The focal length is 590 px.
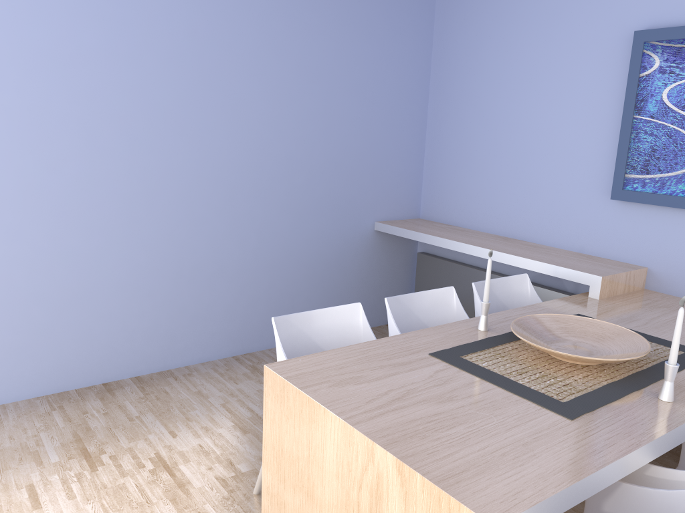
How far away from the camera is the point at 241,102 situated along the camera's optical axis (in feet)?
11.9

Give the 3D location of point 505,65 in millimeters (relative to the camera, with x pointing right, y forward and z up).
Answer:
(1078, 3925, 1264)

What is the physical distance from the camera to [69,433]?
2906 millimetres

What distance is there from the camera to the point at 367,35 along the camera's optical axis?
407cm

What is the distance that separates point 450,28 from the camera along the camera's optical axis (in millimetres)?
4273

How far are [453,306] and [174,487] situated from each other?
1500 mm

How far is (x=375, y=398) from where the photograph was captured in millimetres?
1822

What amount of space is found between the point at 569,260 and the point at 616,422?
69.3 inches

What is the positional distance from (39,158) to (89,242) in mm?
507

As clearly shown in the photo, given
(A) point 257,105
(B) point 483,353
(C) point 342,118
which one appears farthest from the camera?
(C) point 342,118

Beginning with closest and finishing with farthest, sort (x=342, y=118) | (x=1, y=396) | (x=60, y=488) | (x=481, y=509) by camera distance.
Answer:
(x=481, y=509) → (x=60, y=488) → (x=1, y=396) → (x=342, y=118)

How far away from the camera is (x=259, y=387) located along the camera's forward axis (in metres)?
3.50

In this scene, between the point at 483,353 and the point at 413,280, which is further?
the point at 413,280

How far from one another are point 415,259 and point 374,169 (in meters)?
0.87

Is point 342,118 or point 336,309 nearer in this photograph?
point 336,309

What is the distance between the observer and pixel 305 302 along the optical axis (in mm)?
4209

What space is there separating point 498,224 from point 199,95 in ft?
7.01

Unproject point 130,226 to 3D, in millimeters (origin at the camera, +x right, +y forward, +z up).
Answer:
(-1204, 3373, 173)

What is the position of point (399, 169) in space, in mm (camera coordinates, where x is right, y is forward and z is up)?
(432, 4482, 660)

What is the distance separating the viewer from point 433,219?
15.1 feet

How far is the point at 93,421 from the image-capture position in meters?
3.03

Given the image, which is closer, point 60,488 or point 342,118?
point 60,488

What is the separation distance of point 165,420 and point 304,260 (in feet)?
4.90
